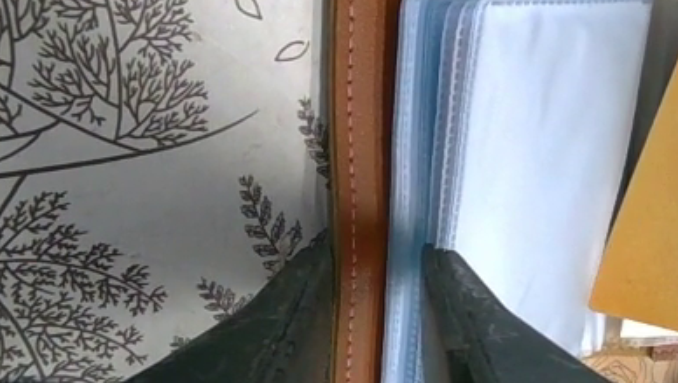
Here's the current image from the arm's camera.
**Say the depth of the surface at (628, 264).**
182 mm

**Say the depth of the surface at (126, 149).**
127 mm

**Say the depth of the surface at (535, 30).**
144 mm

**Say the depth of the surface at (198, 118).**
132 mm

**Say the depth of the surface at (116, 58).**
122 mm

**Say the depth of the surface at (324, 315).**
127 mm

